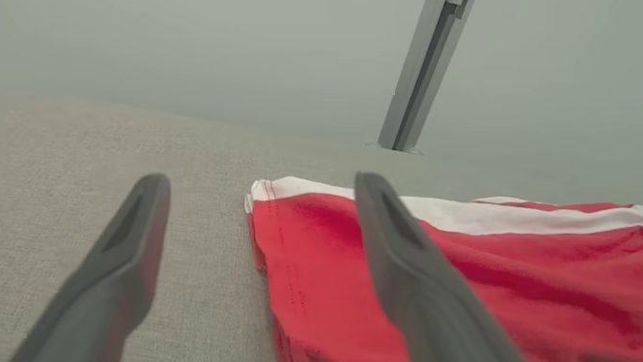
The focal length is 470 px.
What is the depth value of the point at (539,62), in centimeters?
Approximately 76.2 cm.

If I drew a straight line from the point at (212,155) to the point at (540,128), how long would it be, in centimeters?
Approximately 63.5 cm.

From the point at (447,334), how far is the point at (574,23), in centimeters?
Approximately 80.7 cm.

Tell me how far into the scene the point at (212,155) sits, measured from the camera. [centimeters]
Approximately 39.1 cm.

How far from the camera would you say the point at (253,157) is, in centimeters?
Approximately 40.6 cm.

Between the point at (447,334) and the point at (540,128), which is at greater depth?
The point at (540,128).

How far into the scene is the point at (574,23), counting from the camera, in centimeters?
Approximately 73.6 cm.

